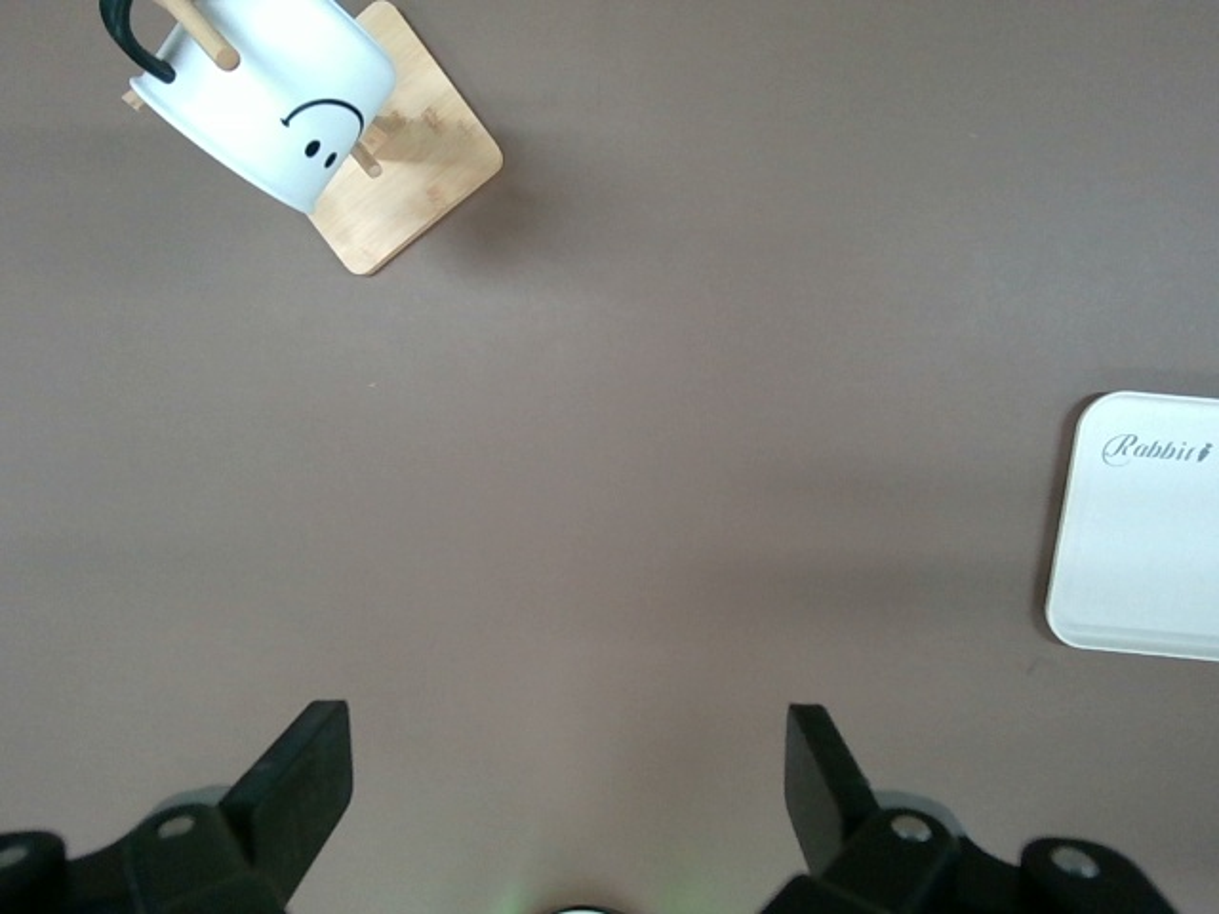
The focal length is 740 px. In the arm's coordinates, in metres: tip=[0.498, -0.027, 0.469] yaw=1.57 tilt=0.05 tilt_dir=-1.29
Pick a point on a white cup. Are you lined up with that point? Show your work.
White cup: at (286, 115)
Where the gripper would land: (630, 481)
Error right in the image ≈ -0.144 m
Error up in the image ≈ 0.206 m
Image right, in the arm's axes = (cos(yaw), sin(yaw)) = (cos(1.57), sin(1.57)) = (0.001, 1.000)
Image up, in the arm's axes = (-sin(yaw), cos(yaw)) = (-1.000, 0.001)
Move = error right · image right + error up · image up = -0.144 · (0.001, 1.000) + 0.206 · (-1.000, 0.001) = (-0.206, -0.144) m
Goal = tip + move = (0.498, -0.027) + (-0.206, -0.144) = (0.292, -0.171) m
Distance to move = √((-0.206)² + (-0.144)²) = 0.251 m
Lined up (within 0.02 m)? 0.251 ≥ 0.02, so no
